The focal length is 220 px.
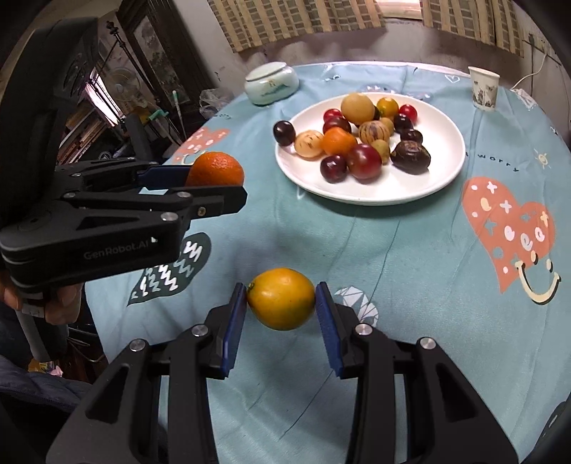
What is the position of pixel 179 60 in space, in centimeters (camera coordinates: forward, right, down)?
(104.7, -72.1, -120.9)

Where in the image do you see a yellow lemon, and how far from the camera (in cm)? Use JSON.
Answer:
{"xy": [281, 298], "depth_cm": 11.2}

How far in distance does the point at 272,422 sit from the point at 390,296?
147 mm

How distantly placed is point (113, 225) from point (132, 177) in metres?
0.087

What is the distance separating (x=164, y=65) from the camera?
1.088 metres

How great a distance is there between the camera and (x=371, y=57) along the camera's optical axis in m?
0.747

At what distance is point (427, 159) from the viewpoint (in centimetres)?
19.5

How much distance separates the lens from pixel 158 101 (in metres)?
1.468

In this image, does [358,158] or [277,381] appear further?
[358,158]

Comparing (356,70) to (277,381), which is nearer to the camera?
(277,381)

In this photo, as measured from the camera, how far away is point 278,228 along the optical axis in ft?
0.798

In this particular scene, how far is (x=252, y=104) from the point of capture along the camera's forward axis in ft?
1.622

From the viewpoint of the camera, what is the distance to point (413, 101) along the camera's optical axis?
9.92 inches

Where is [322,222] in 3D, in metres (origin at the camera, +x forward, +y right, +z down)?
(0.228, 0.042, -0.011)

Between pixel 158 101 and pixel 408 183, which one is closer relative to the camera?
pixel 408 183

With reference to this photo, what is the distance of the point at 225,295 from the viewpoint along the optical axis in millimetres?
217

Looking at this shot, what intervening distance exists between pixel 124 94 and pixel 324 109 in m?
2.214

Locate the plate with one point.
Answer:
[439, 175]

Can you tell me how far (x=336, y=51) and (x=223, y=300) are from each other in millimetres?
1205
